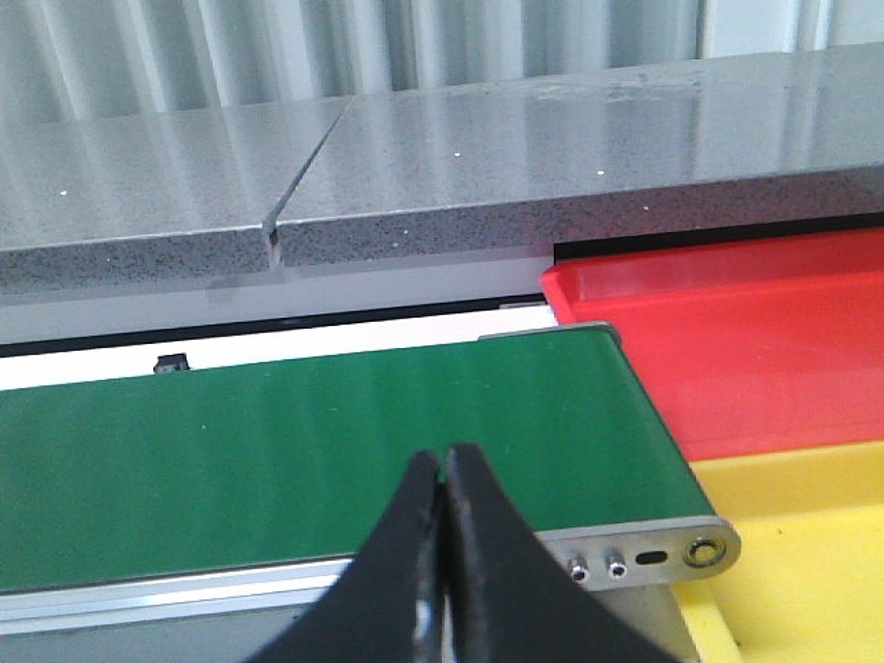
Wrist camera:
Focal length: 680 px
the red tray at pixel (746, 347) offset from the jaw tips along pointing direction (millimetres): 344
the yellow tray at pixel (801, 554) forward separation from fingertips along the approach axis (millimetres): 161
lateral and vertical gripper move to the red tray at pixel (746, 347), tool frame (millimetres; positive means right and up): [210, -118]
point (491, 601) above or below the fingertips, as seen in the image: below
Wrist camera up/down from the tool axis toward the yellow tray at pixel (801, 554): down
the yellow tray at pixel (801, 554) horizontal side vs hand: right
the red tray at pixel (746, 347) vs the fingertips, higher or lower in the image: higher
